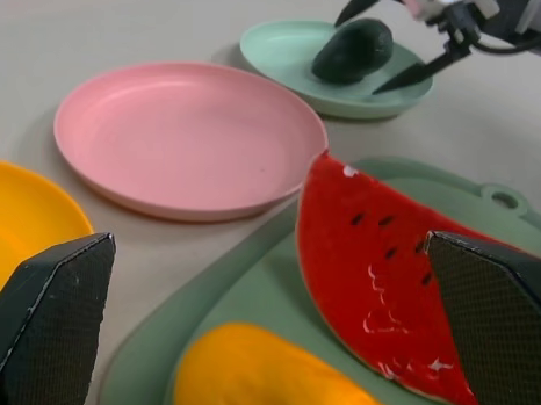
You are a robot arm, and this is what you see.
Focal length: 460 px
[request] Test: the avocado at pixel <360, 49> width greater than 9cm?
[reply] No.
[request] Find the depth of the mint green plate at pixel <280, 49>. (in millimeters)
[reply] ~481mm.
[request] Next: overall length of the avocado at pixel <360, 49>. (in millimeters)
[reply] ~75mm.
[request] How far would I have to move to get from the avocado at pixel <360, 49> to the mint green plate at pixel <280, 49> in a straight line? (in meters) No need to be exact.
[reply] ~0.10m.
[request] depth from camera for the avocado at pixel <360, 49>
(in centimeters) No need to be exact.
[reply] ~41cm.
